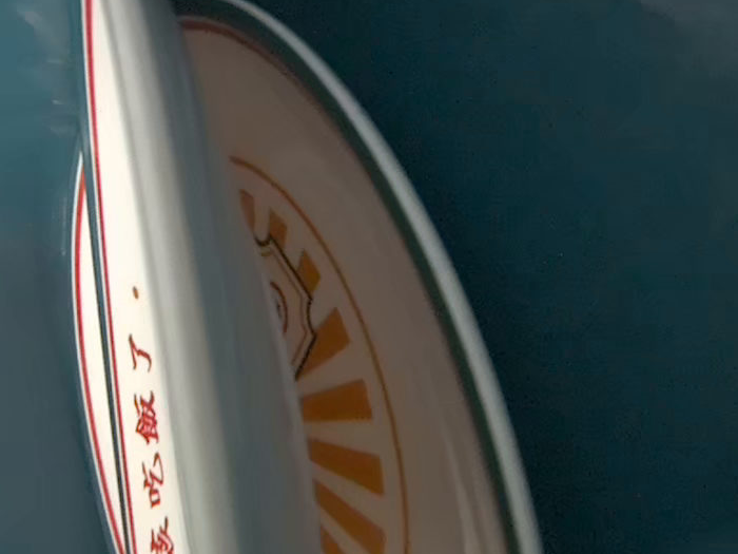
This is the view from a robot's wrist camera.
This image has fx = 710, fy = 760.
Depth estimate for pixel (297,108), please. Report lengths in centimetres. ~9.7 cm
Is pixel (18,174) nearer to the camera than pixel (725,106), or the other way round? pixel (725,106)
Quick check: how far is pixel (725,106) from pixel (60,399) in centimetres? ~20.3 cm
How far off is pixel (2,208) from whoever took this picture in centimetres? ~19.7 cm
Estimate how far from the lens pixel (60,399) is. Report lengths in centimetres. ~21.5 cm
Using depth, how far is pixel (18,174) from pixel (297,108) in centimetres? ~12.9 cm
